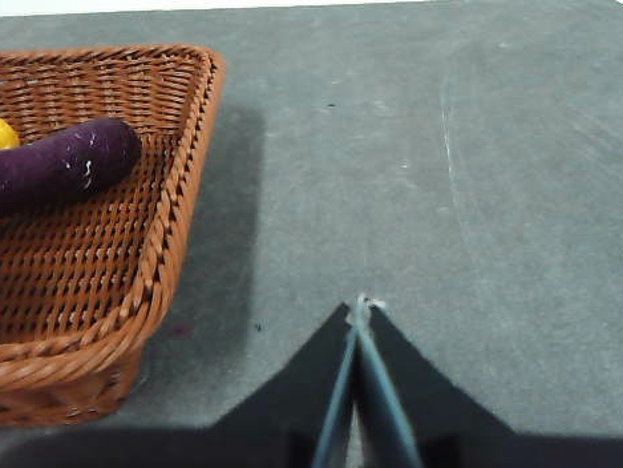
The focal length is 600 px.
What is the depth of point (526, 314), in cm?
29.4
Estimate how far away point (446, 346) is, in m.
0.277
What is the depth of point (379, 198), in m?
0.378
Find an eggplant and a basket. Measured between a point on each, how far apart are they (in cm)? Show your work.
Eggplant: pixel (68, 165), depth ≈ 31.2 cm
Basket: pixel (85, 269), depth ≈ 30.5 cm
Gap across the image ≈ 5.4 cm
Depth gap = 31.2 - 30.5 = 0.7 cm
Straight-line distance = √(gap across the image² + depth gap²) = √(5.4² + 0.7²) = 5.4 cm
